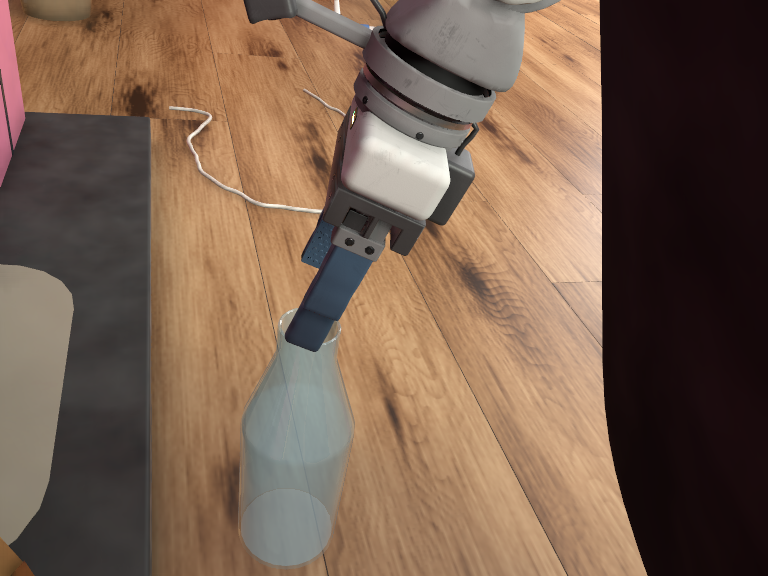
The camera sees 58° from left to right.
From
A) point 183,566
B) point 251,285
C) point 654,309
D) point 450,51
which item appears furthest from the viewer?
point 251,285

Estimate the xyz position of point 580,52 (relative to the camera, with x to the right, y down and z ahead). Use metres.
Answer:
(0.571, -0.684, 1.993)

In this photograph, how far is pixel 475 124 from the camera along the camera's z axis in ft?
1.173

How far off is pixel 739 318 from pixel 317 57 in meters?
1.591

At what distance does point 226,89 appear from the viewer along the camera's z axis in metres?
1.317

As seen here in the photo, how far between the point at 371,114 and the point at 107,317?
17.11 inches

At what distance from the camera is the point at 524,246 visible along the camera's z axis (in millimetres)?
987

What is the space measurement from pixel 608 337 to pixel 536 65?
1.784m

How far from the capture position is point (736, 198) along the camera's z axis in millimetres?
77

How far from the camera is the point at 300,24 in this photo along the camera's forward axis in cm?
177.8

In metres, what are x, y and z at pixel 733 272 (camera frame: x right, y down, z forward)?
(0.041, -0.002, 0.081)

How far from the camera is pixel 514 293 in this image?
2.890 feet

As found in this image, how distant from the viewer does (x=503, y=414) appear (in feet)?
2.273

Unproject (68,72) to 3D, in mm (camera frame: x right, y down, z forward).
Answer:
(-581, -397, 1265)

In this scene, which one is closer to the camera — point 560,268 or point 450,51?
point 450,51

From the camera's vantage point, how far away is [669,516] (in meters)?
0.128

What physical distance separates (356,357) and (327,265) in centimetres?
39.1

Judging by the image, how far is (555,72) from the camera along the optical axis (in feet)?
5.822

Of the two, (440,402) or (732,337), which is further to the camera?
(440,402)

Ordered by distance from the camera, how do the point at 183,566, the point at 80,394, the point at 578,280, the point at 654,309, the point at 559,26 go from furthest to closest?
the point at 559,26 > the point at 578,280 > the point at 80,394 > the point at 183,566 > the point at 654,309

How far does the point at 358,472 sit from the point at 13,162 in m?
0.621

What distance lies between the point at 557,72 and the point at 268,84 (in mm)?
805

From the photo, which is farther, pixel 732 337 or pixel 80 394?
pixel 80 394
